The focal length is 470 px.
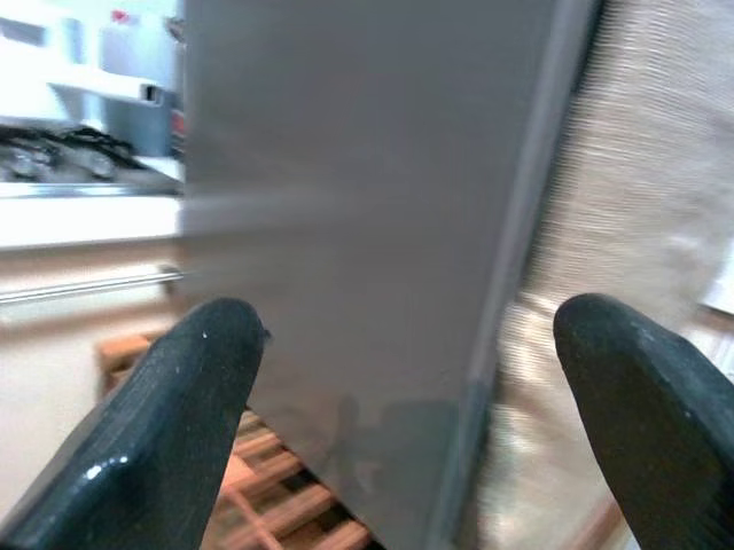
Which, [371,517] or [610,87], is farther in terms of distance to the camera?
[371,517]

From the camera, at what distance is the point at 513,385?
0.241 m

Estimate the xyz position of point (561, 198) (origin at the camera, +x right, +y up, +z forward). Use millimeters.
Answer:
(88, 37, 215)

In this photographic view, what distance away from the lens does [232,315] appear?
0.286ft

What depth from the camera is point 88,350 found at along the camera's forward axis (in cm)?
53.6

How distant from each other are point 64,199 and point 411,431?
43.3cm

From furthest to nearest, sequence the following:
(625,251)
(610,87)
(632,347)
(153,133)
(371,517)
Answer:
1. (153,133)
2. (371,517)
3. (625,251)
4. (610,87)
5. (632,347)

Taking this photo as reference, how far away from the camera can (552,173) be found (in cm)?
21.4

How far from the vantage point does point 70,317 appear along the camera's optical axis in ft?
1.674

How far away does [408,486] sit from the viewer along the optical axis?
1.044ft

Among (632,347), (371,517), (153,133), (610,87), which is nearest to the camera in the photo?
(632,347)

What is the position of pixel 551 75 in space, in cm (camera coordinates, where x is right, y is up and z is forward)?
(8.0, 9.0, 20.4)

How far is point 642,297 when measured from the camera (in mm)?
282

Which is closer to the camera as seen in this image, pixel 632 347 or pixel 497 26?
pixel 632 347

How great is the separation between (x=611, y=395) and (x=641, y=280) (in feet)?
0.741

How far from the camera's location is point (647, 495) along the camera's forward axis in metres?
0.071

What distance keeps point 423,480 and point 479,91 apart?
237 mm

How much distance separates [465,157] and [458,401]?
13.8 cm

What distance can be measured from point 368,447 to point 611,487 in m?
0.284

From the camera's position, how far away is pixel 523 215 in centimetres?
22.5

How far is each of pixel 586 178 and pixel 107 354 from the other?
53.5 centimetres

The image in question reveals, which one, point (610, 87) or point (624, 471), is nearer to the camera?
point (624, 471)

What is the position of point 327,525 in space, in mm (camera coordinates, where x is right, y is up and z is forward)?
(-34, -194, 368)
